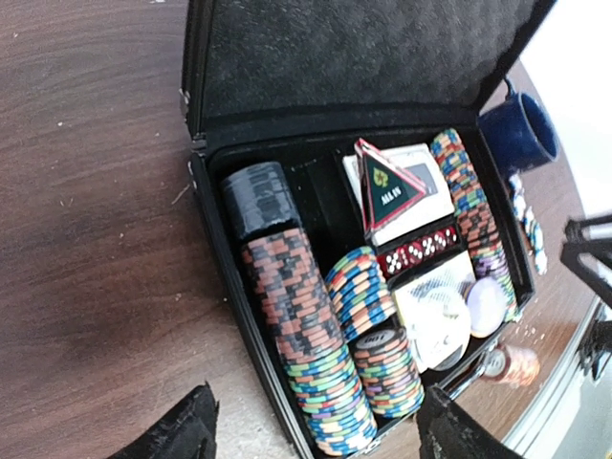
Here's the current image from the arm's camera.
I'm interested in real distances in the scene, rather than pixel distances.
the spot at pixel x=283, y=152–the spot at pixel x=258, y=21 distance	3 inches.
depth of the spot at pixel x=283, y=152	8 inches.
the spot at pixel x=185, y=13 compared to the spot at pixel x=137, y=338, nearer	The spot at pixel x=137, y=338.
foreground pick, the spot at pixel x=509, y=362 vs the spot at pixel x=294, y=254	The spot at pixel x=294, y=254.
